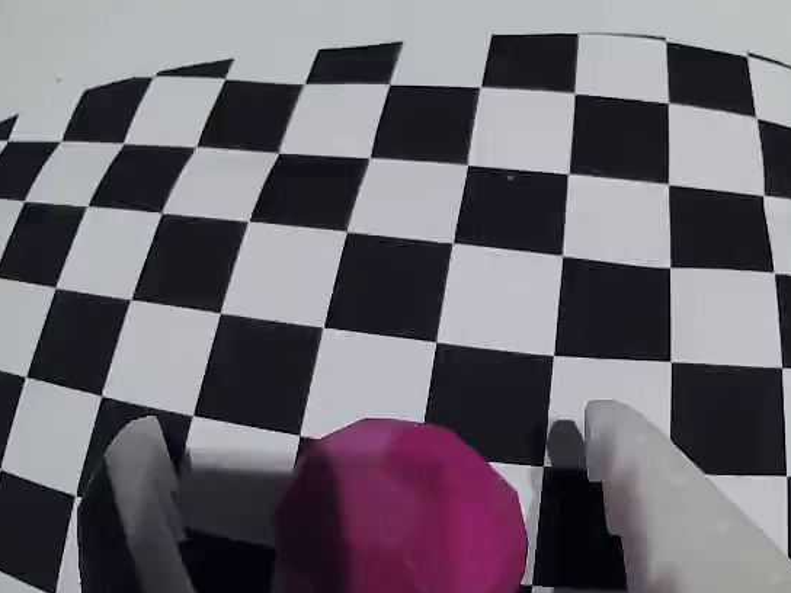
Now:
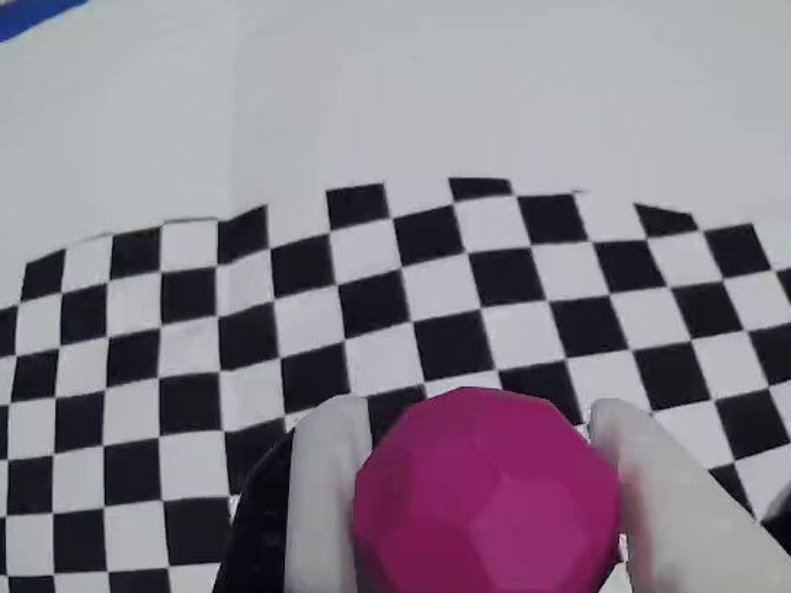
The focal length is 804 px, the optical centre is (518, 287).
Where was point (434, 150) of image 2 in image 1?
out of view
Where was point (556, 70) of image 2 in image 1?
out of view
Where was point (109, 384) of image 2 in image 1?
[678, 259]
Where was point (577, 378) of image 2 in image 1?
out of view
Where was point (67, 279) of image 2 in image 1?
[584, 76]
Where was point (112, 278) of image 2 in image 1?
[674, 99]
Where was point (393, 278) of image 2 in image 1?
out of view
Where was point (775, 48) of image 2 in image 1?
out of view
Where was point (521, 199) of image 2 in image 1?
out of view
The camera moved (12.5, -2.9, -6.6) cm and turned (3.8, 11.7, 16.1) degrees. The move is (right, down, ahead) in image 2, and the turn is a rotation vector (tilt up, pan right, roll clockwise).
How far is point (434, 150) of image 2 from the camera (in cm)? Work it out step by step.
In image 1: out of view, so can't triangulate
Estimated depth: about 27.0 cm
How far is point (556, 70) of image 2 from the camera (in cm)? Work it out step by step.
In image 1: out of view, so can't triangulate
Estimated depth: about 30.3 cm
